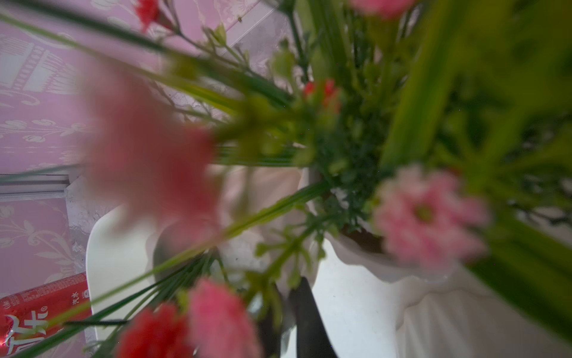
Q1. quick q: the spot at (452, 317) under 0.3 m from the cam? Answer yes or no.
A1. Yes.

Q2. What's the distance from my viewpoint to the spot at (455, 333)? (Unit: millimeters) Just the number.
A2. 111

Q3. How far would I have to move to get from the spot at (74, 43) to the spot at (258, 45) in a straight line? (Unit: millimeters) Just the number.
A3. 192

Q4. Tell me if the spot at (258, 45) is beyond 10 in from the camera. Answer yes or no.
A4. No.

